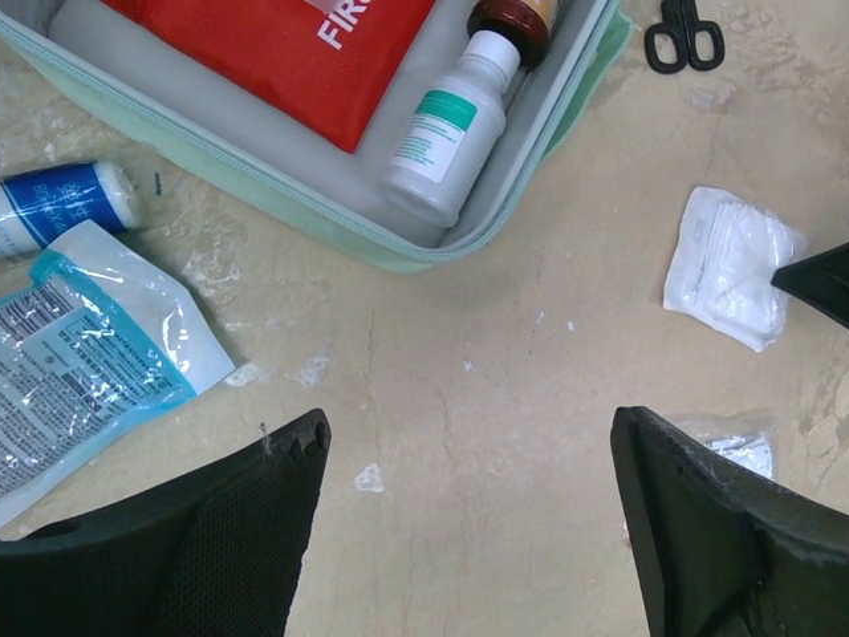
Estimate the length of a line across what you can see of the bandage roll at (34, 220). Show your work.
Physical size ~ 3.1 cm
Edges: (21, 174), (42, 248)
Apparent size = sqrt((42 - 21)**2 + (248 - 174)**2) = 77 px
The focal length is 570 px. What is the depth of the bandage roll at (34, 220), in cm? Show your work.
Depth = focal length * physical size / apparent size = 570 * 3.1 / 77 = 22.9 cm
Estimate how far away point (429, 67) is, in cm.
31.0
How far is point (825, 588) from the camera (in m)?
0.062
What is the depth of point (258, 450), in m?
0.113
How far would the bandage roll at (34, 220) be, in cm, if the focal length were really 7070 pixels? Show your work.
Depth = focal length * physical size / apparent size = 7070 * 3.1 / 77 = 284.6 cm
